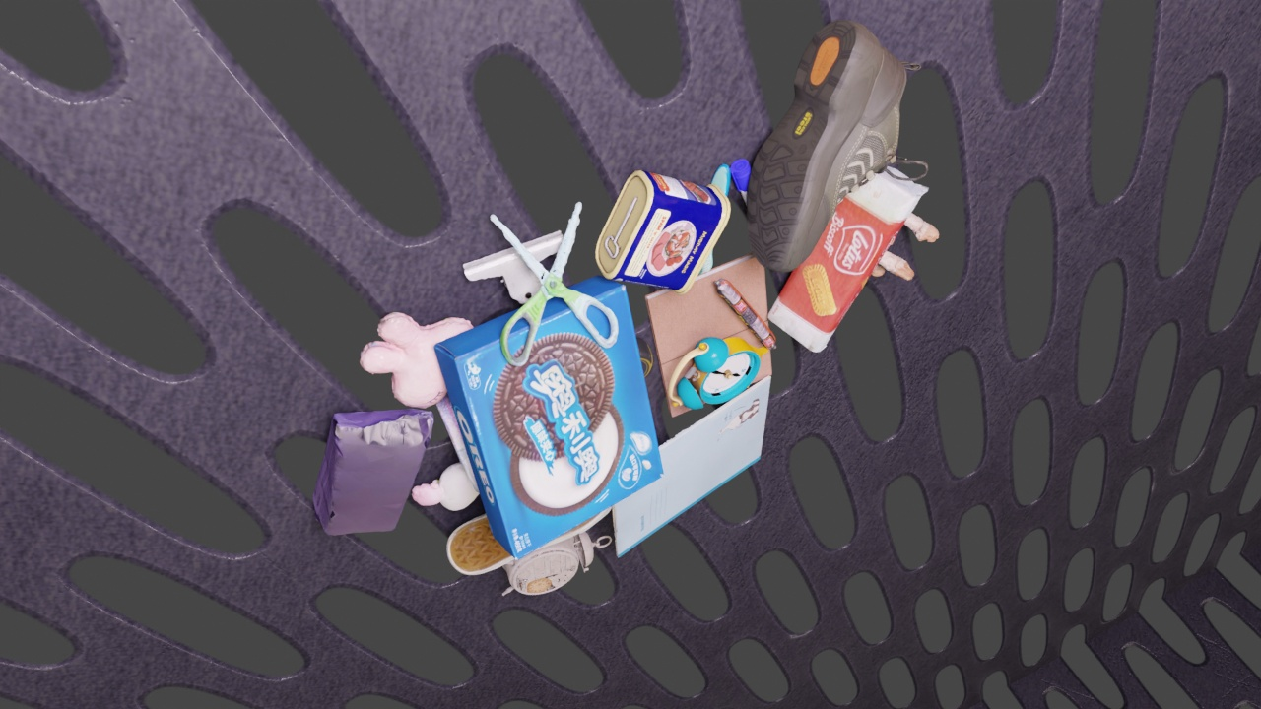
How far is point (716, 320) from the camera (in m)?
1.064
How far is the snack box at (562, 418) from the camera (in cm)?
92.6
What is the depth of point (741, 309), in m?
1.027
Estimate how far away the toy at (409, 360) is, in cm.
88.7
